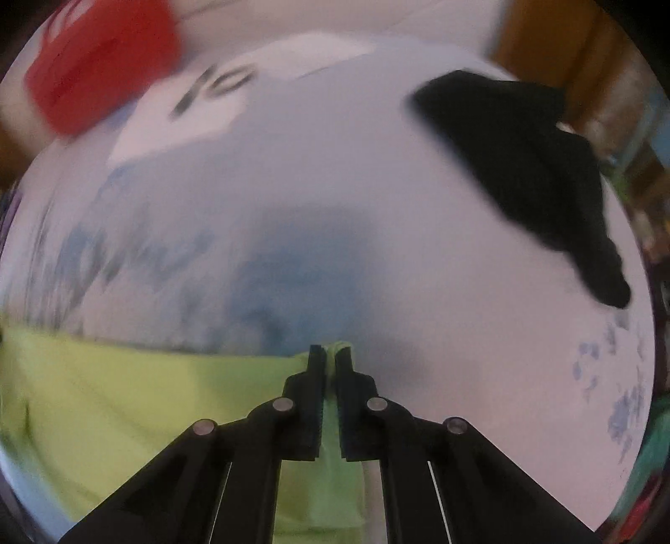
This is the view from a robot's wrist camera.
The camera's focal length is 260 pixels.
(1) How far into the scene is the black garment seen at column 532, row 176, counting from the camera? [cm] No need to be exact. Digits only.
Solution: 13
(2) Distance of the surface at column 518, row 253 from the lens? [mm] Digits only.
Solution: 149
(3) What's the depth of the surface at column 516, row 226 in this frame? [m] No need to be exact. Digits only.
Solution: 0.16
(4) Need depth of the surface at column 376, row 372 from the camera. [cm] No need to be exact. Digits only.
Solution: 13
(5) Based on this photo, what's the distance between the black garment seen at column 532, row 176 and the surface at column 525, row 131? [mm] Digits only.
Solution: 37
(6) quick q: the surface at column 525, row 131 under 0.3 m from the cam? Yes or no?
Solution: yes
